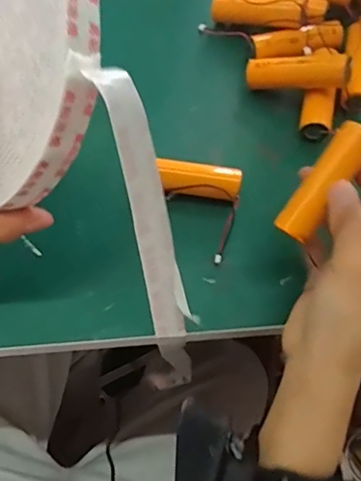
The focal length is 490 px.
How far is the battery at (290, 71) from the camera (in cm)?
35.9
